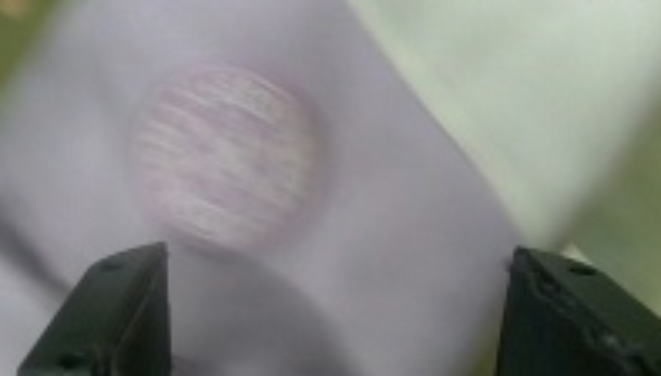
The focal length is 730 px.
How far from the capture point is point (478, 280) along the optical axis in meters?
0.095

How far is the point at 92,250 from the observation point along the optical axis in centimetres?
10.2

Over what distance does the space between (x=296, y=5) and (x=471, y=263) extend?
0.044m

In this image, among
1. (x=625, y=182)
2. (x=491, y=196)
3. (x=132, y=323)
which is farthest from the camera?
(x=625, y=182)

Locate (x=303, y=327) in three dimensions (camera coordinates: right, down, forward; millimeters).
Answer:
(-4, 19, 95)

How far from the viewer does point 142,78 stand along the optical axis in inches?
4.08

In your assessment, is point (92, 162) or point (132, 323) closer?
point (132, 323)

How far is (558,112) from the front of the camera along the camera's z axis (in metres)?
0.102

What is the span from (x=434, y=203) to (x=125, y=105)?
0.148 ft

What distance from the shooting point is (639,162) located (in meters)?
0.184

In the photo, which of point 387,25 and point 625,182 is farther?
point 625,182

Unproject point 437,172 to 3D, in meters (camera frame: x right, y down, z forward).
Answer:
(0.014, -0.002, 0.099)

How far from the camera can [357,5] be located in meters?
0.107

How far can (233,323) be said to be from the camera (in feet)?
0.318

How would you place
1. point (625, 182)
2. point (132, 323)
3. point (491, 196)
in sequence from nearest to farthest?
point (132, 323) < point (491, 196) < point (625, 182)

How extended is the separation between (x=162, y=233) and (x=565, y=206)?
0.177 feet

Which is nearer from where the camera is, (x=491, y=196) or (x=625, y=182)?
(x=491, y=196)

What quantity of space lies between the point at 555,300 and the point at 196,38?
59 mm

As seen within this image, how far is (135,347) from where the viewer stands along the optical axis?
7.6cm

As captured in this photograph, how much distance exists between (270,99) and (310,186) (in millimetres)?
13

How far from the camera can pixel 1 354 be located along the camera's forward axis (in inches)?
3.90

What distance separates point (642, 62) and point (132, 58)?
7.8 cm

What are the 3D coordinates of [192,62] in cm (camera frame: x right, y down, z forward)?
(-1.9, -1.7, 10.2)
